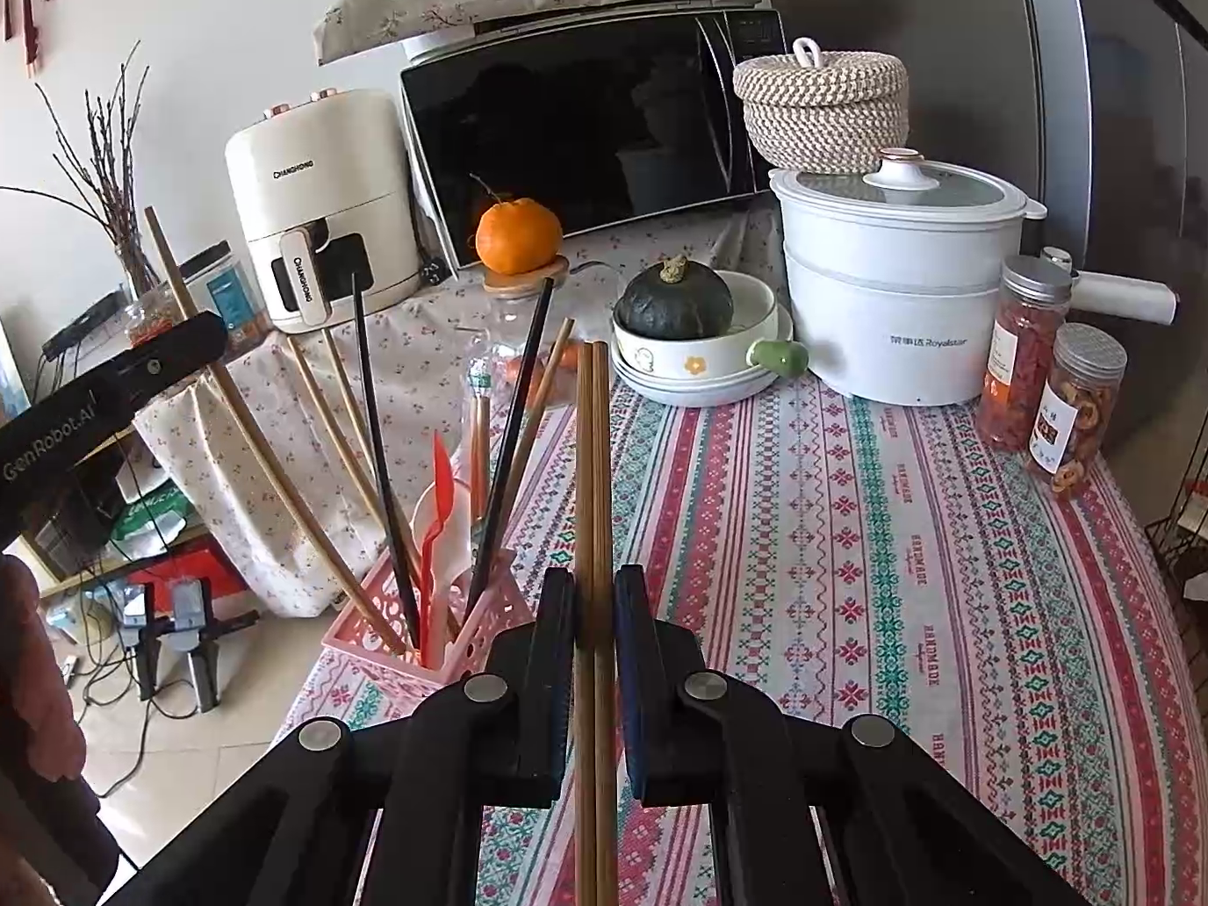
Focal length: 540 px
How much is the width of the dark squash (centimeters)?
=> 9.6 centimeters
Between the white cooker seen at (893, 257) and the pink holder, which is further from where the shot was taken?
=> the white cooker
